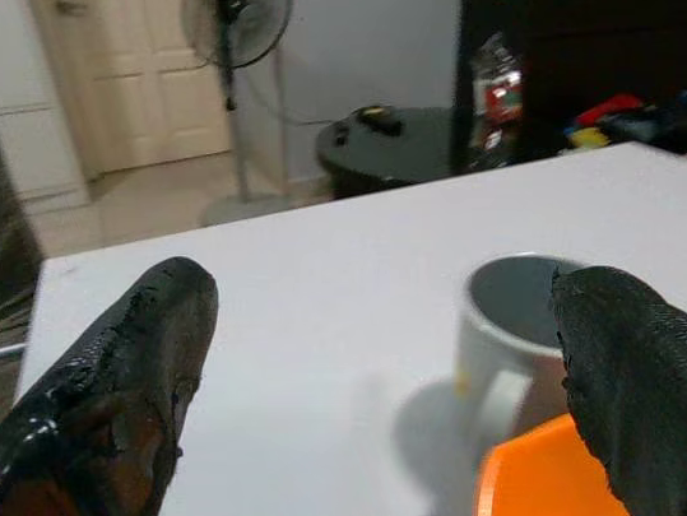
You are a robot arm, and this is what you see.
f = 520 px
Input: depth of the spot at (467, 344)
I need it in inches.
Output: Maybe 9.1 in.
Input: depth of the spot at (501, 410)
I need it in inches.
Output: Maybe 8.4 in.
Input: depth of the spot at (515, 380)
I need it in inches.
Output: Maybe 8.2 in.
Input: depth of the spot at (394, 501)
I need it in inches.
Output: Maybe 9.4 in.
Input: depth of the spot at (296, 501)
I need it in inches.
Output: Maybe 9.5 in.
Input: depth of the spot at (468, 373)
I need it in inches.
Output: Maybe 9.3 in.
